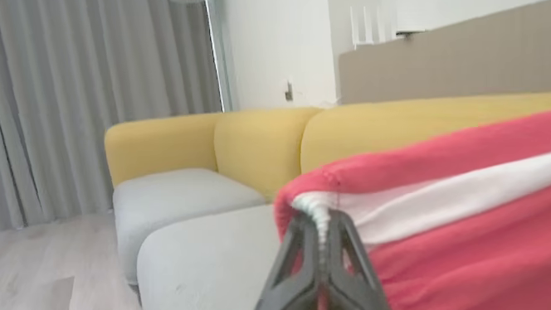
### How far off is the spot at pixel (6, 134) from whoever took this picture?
2.953 meters

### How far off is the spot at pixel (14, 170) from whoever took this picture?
2.978 meters

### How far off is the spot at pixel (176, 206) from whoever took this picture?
1.549 meters

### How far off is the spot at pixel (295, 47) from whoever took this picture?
2.070 meters

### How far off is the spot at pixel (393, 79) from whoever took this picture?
1.428 meters

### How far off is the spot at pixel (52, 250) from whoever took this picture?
2.326 meters

